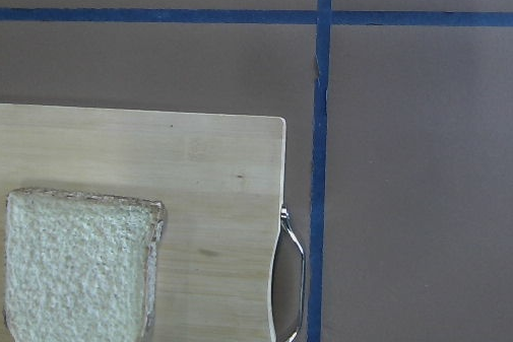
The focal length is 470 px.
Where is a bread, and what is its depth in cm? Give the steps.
Location: (80, 277)
Edges: (4, 279), (155, 289)
Size in the image = √((155 − 4)² + (289 − 279)²) = 151 px
True size ≈ 10.9 cm
Depth = focal length × true size ÷ size in the image = 470 × 10.9 ÷ 151 = 33.9 cm
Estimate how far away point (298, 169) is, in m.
0.346
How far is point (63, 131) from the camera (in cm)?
34.7
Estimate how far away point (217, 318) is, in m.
0.337
